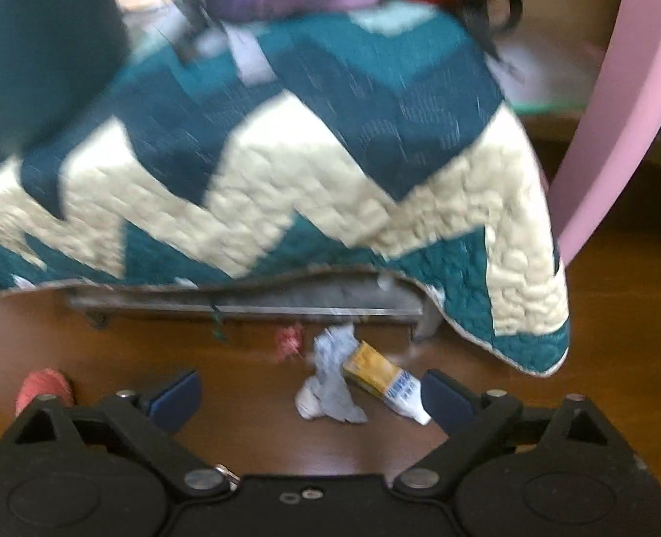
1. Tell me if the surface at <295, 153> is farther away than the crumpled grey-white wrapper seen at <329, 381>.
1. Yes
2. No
2
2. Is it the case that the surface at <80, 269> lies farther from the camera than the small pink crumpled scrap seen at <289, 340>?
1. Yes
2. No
2
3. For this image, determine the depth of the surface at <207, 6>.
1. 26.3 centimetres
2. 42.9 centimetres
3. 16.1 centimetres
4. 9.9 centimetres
1
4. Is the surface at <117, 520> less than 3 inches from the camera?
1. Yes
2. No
1
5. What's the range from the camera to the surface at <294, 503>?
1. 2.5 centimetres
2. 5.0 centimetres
2
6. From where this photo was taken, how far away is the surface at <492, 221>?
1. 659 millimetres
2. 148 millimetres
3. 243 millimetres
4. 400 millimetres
3
